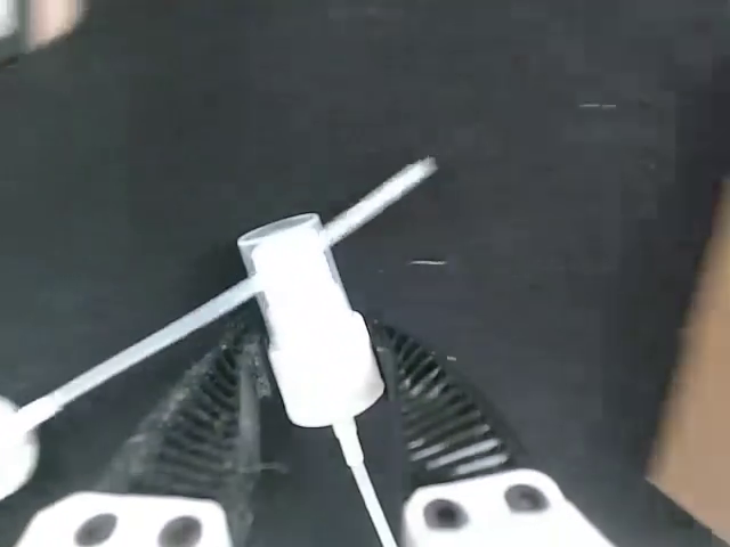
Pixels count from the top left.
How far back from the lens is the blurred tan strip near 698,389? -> 180 mm
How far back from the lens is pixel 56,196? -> 133 mm
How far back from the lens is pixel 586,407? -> 173 mm
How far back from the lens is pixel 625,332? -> 169 mm
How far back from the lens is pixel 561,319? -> 163 mm
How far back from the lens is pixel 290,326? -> 118 mm
